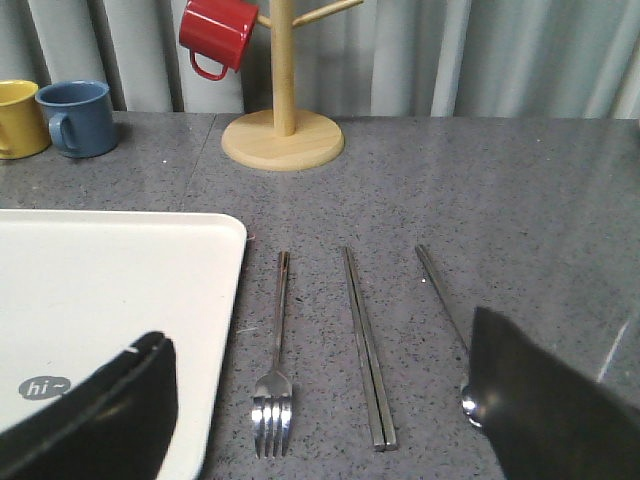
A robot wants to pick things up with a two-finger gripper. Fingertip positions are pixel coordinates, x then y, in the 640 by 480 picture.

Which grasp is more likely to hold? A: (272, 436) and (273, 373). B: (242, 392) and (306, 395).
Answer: B

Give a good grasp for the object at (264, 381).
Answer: [[237, 403], [308, 402]]

